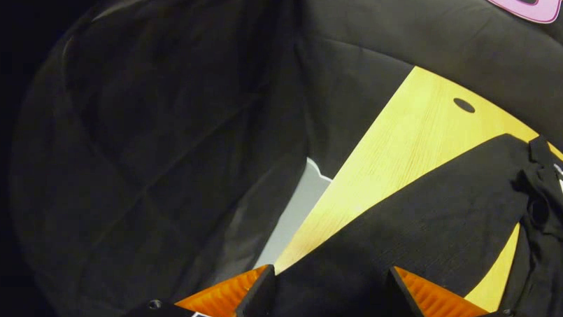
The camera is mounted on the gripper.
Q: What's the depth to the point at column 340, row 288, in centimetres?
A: 12.7 cm
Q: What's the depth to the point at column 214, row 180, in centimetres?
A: 53.7 cm
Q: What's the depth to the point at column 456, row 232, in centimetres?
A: 14.9 cm
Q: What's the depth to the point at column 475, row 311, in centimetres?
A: 4.5 cm
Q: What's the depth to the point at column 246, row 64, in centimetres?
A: 47.8 cm
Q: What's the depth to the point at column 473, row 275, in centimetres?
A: 11.5 cm
